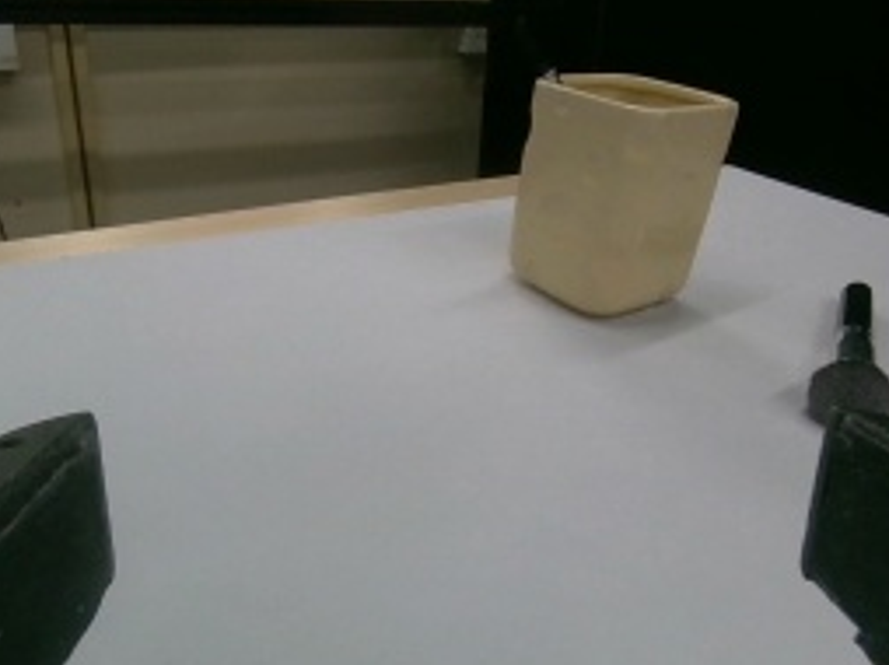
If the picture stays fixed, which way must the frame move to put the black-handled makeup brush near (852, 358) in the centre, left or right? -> right
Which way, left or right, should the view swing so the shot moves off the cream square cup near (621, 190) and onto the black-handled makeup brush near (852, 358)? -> right
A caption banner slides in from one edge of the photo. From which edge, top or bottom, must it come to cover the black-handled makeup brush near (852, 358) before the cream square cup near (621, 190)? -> bottom
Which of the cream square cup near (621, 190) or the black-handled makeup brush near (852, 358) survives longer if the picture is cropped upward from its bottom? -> the cream square cup
